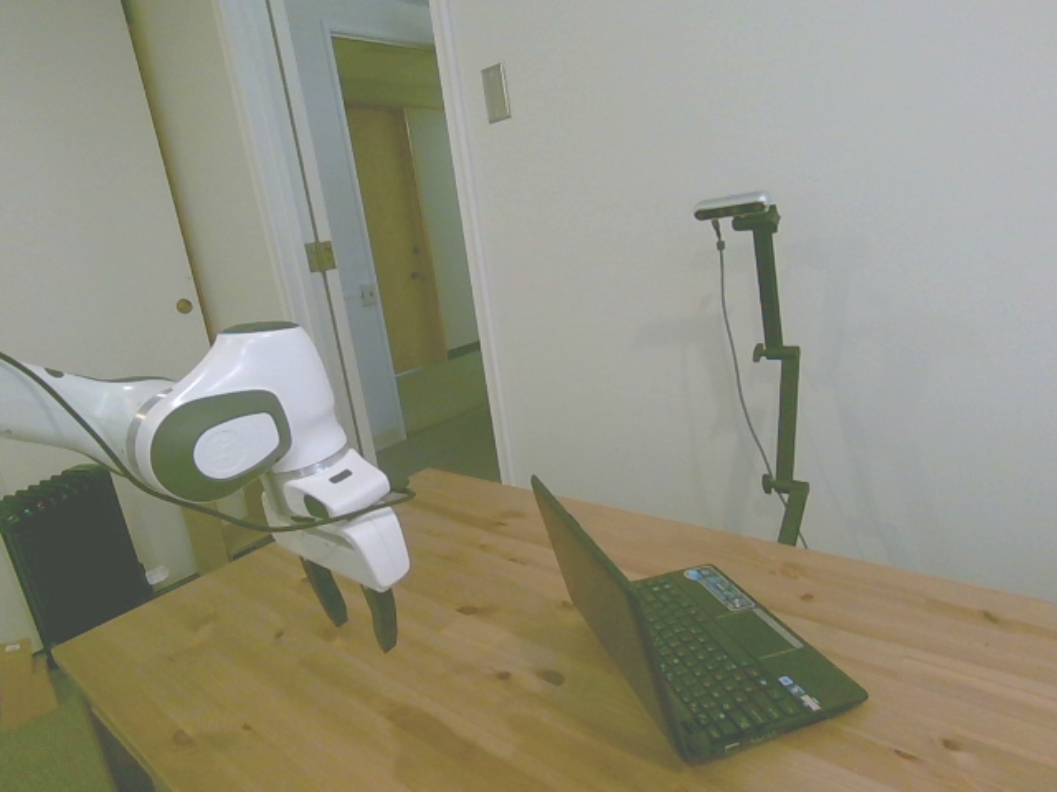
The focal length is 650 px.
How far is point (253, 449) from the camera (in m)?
0.534
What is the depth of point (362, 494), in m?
0.586
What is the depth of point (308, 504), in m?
0.591
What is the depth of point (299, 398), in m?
0.579
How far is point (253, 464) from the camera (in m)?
0.536
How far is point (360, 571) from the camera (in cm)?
61.1
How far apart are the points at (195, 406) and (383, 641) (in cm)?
30.8
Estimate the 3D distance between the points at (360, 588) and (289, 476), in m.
0.137
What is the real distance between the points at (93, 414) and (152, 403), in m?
0.072
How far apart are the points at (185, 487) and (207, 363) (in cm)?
10.6
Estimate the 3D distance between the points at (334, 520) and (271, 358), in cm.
15.1
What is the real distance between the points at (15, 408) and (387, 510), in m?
0.301
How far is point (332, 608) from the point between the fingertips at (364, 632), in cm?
4.6
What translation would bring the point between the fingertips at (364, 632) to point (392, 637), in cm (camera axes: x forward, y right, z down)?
-3.3, 3.7, -0.7
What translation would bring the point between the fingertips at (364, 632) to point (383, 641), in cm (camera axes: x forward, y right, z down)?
-4.2, 3.1, -0.7
